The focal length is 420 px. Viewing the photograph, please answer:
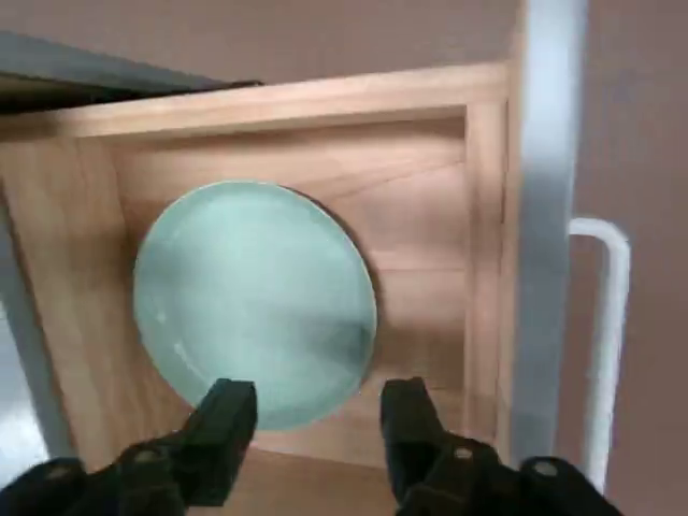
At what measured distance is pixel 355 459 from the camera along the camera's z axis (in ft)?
1.087

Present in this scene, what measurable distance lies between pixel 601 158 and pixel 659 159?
4.7cm

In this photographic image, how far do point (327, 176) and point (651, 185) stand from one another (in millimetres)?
312

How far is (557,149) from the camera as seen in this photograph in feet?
0.410

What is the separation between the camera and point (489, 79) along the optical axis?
6.21 inches

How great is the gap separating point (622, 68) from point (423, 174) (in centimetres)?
25.0

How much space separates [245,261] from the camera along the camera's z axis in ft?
0.959

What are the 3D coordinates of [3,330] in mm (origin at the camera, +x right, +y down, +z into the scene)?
(-159, 32, 191)

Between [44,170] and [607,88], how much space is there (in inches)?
17.33

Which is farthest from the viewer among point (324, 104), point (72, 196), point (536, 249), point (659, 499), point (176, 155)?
point (659, 499)

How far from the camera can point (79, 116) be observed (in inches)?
8.37

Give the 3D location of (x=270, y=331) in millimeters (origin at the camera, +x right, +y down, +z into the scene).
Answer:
(-56, 50, 303)

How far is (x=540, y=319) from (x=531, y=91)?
2.90 inches

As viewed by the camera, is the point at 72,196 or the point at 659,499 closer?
the point at 72,196

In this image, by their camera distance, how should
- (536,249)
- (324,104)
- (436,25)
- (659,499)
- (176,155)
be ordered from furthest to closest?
(659,499), (436,25), (176,155), (324,104), (536,249)

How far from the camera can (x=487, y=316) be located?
0.603 feet

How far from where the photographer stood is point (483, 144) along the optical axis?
0.165 m

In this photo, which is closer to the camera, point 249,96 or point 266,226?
point 249,96

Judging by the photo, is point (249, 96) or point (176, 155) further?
point (176, 155)

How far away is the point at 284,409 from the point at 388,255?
140 millimetres

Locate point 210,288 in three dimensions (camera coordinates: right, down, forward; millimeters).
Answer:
(-101, 19, 306)

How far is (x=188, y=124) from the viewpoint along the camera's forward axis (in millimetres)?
197

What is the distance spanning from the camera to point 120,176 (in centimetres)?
30.6
